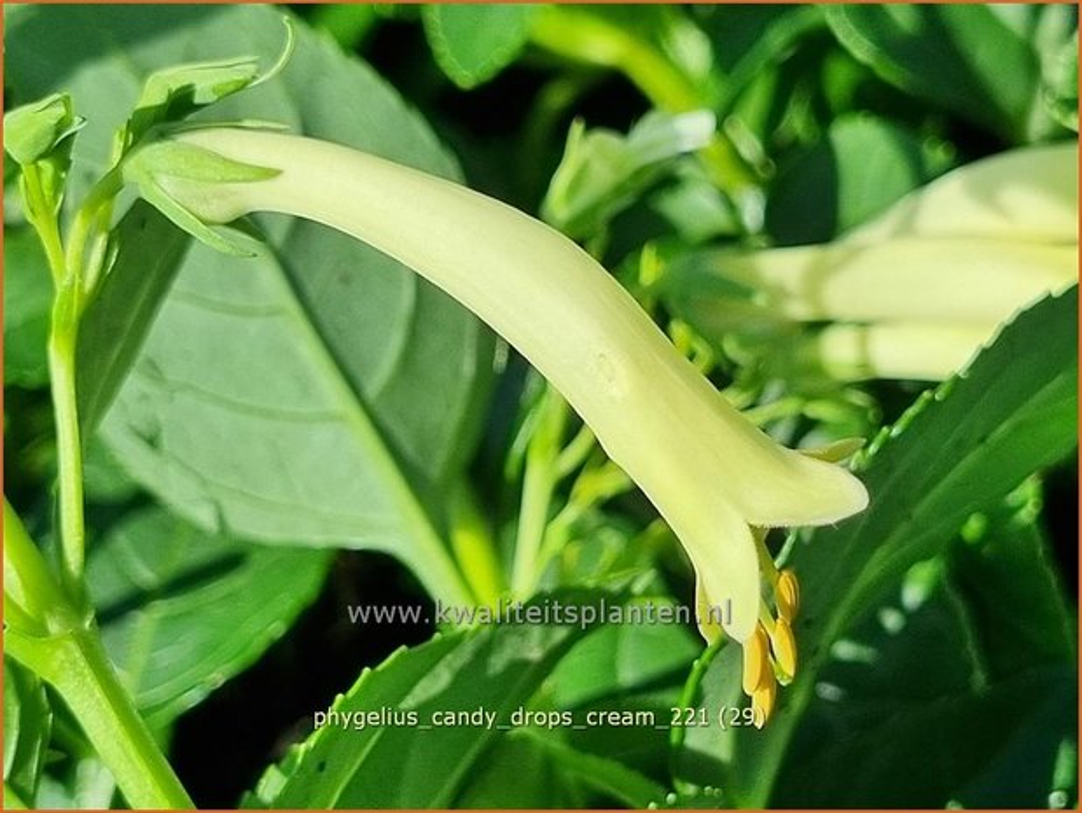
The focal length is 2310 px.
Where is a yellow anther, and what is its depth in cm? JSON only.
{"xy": [757, 661], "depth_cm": 10.9}
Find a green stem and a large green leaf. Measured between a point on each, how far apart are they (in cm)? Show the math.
Green stem: pixel (67, 436), depth ≈ 11.1 cm
Large green leaf: pixel (409, 721), depth ≈ 12.1 cm
Difference across the image ≈ 2.2 cm
Depth difference = 12.1 − 11.1 = 1.0 cm
Total distance = √(difference across the image² + depth difference²) = √(2.2² + 1.0²) = 2.4 cm
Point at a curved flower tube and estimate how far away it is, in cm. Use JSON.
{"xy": [553, 338], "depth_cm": 11.0}
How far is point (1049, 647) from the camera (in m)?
0.135
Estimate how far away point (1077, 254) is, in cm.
13.7
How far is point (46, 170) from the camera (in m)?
0.112
